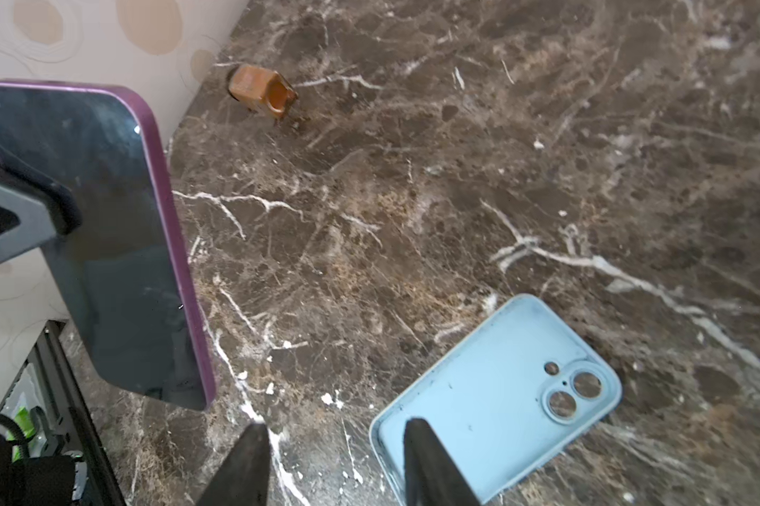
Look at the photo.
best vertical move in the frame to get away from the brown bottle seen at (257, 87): down
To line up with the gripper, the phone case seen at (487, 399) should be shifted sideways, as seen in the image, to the left.
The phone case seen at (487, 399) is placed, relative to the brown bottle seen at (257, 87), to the right in this shot.
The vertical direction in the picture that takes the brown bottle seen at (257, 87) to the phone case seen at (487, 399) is down.
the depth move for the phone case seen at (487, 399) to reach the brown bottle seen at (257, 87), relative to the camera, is farther
